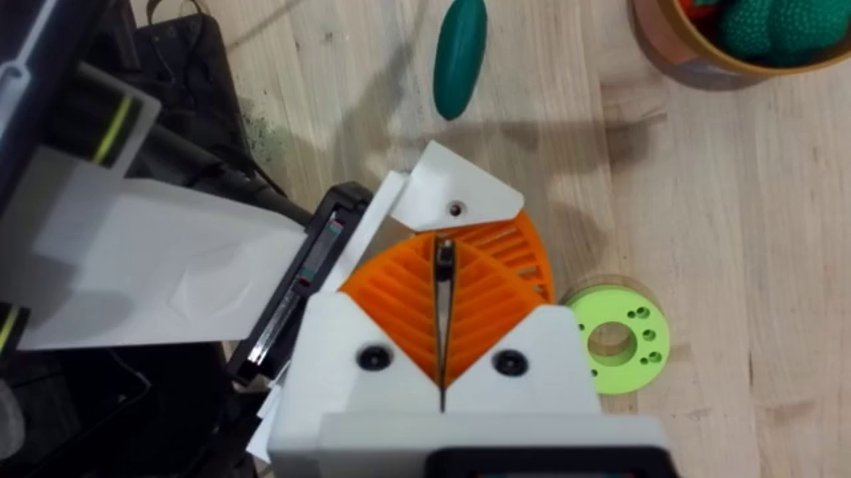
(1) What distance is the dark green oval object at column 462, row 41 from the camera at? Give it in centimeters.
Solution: 34.9
